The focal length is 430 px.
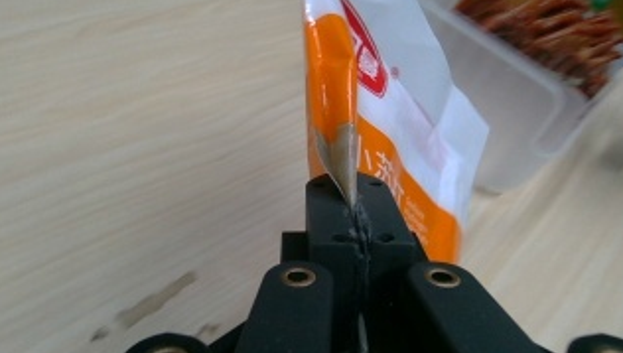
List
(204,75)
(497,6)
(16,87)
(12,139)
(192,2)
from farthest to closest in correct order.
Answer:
(192,2)
(497,6)
(204,75)
(16,87)
(12,139)

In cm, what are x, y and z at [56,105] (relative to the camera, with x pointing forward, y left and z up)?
(24.7, 14.9, 4.1)

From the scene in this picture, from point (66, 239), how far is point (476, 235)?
0.23m

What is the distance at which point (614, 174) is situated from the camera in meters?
0.38

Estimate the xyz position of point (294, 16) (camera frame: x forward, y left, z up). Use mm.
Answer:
(401, 16, 149)

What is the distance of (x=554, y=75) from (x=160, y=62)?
1.076ft

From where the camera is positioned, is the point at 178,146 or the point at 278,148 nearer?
the point at 178,146

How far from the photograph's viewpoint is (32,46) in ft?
0.90

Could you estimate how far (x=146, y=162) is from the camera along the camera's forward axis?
23.8 cm

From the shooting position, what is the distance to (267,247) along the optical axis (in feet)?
0.73

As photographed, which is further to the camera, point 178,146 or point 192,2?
point 192,2

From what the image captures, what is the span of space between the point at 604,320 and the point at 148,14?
38.1 cm

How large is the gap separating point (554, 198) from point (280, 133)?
0.708ft

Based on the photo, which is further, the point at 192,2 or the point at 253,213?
the point at 192,2

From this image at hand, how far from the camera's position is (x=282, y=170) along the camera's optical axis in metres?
0.26

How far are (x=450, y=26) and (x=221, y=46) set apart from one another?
17.1 cm

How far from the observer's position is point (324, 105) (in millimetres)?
99

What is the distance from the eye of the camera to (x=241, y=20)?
0.37 m

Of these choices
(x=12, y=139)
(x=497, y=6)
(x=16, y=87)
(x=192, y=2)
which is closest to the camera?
(x=12, y=139)

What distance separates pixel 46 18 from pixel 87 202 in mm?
167

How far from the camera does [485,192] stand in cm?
30.9

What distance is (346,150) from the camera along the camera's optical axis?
98 mm

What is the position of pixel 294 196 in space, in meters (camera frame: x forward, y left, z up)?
(0.254, 0.010, -0.012)
